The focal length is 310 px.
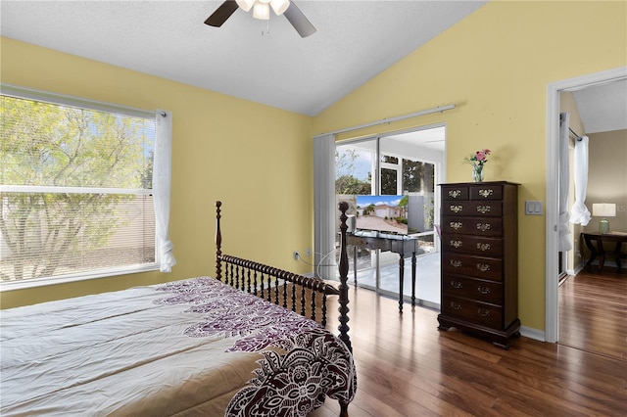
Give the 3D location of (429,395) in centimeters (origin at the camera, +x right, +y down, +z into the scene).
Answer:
(72, 116, 190)

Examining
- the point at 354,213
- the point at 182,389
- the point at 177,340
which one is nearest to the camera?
the point at 182,389

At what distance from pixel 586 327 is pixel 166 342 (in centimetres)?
363

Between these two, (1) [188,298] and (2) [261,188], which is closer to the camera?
(1) [188,298]

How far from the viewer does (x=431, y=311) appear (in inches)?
132

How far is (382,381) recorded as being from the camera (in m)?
2.06

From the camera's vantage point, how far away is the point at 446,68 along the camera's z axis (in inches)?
129

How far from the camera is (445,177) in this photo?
3.37m

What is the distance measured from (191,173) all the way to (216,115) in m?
0.79

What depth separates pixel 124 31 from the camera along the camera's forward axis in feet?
8.67

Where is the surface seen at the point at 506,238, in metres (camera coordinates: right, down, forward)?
(1.63, 0.25, 2.59)

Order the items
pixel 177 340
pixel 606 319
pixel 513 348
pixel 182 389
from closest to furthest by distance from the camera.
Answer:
1. pixel 182 389
2. pixel 177 340
3. pixel 513 348
4. pixel 606 319

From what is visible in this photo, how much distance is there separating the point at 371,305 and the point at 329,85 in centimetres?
283

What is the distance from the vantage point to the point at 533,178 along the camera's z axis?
108 inches

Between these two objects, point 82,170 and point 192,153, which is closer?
point 82,170

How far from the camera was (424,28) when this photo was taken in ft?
10.5

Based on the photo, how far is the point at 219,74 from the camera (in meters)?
3.43

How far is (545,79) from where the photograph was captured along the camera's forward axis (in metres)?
2.66

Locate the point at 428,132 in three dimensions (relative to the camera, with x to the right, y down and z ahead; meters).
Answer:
(1.34, -0.88, 3.56)

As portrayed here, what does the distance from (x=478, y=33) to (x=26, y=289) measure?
4.71 m

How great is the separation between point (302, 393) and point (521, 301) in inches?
94.6

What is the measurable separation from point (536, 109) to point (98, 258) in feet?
13.9

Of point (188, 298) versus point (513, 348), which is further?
point (513, 348)
